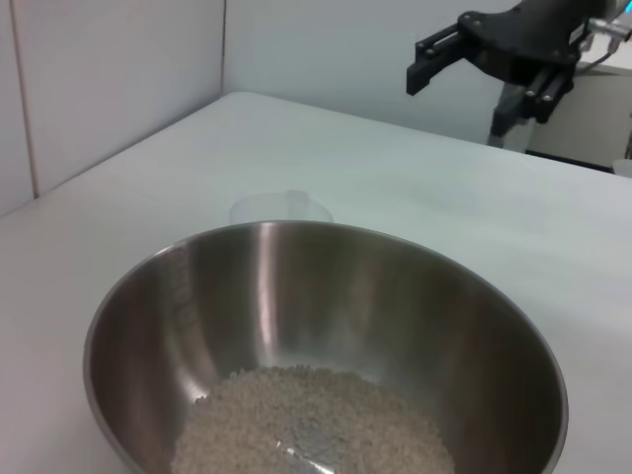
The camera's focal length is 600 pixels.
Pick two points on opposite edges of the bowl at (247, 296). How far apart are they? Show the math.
Actual size ≈ 21.2 cm
Opposite edges: (85, 347), (548, 347)
Size in the image = 548 − 85 = 463 px
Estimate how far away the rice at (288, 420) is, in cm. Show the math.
Actual size ≈ 13.7 cm
Opposite edges: (188, 420), (429, 420)
Size in the image = 429 − 188 = 241 px
Depth = focal length × actual size ÷ size in the image = 600 × 13.7 ÷ 241 = 34.1 cm
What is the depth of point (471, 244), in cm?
55.1
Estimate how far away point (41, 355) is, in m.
0.38
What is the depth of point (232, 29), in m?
0.81
